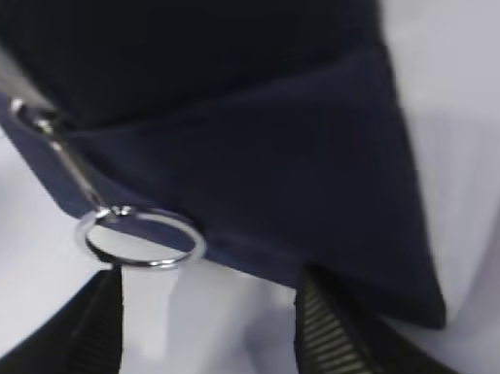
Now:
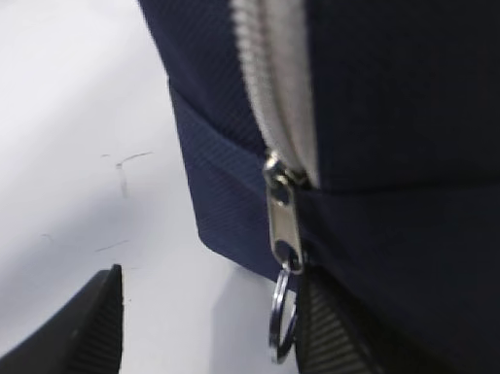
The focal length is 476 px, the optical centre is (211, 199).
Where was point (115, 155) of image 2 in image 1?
out of view
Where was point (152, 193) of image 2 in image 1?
[23, 172]
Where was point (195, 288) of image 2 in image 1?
[72, 261]
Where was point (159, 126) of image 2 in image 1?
hidden
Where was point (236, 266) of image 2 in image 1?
[113, 231]
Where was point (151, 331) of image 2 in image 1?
[30, 314]
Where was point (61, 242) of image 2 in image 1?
out of view
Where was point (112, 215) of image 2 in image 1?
out of view
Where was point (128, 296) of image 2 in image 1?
[5, 283]
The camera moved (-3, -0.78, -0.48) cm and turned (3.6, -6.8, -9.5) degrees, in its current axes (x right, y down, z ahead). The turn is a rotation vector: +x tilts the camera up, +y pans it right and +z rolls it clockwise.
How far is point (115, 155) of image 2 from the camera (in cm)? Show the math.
Match in image 1: out of view, so can't triangulate
Estimated depth: about 27.9 cm
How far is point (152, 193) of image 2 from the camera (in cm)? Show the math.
Match in image 1: (23, 172)
Lens distortion: small
With the camera's turn undone = (23, 172) rotated by (-3.6, 6.8, 9.5) degrees = (90, 177)
Shift in x = 90 - 152 = -62 px
Pixels from centre = 90 - 211 = -121 px
Depth = (focal length * move right - pixels from centre * move ahead) / shift = (476 * (-3) - (-121) * (-0.48)) / (-62) = (-1428 - 58.08) / (-62) = -1486.08 / (-62) = 24.0 cm
